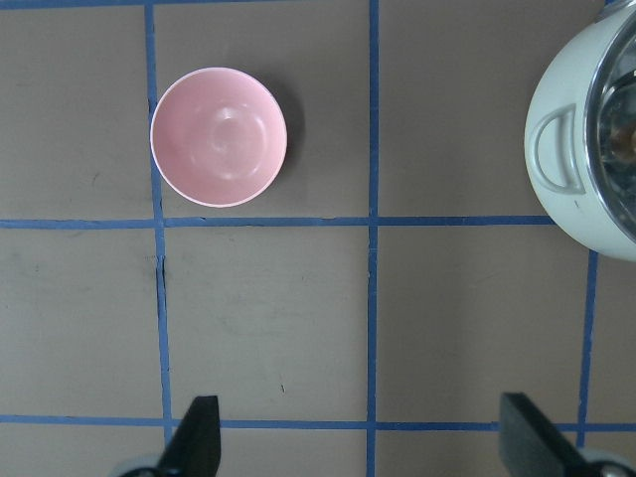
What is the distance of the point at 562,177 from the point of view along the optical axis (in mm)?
389

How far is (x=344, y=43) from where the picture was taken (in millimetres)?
485

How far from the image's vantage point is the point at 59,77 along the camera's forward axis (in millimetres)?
503

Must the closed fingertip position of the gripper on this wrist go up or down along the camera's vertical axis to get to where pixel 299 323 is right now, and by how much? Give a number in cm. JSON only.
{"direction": "down", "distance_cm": 3.9}

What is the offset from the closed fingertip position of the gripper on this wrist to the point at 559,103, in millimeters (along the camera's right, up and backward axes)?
(193, 174, -235)

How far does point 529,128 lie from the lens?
1.477ft

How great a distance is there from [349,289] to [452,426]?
0.200 m

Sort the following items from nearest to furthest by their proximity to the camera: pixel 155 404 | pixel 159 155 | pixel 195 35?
pixel 159 155
pixel 195 35
pixel 155 404

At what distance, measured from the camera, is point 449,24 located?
47.8cm

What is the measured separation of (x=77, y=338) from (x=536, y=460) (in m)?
0.544

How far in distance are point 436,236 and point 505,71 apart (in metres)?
0.186

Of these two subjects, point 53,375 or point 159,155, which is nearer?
point 159,155

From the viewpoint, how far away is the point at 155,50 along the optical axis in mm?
495

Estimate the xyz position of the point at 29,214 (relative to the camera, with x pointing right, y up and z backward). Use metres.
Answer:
(-0.334, 0.027, -0.523)

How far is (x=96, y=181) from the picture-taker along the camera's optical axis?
1.690 feet

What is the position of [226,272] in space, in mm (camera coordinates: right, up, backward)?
(-109, -40, -520)

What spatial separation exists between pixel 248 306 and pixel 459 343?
0.241 m

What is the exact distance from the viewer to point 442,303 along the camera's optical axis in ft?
1.682

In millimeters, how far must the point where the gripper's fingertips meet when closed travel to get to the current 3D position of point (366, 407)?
397

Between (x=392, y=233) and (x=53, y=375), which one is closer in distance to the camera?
(x=392, y=233)

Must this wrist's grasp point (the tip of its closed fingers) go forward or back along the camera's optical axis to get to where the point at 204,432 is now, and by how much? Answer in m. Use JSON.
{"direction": "back", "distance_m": 0.033}

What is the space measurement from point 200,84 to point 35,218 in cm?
25.3

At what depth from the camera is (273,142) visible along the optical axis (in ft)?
1.563

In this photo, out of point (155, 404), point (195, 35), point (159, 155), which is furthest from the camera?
point (155, 404)

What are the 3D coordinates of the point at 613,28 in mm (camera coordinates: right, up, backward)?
(229, 165, -359)

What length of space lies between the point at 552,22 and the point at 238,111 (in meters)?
0.339

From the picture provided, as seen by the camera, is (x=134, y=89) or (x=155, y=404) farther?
(x=155, y=404)
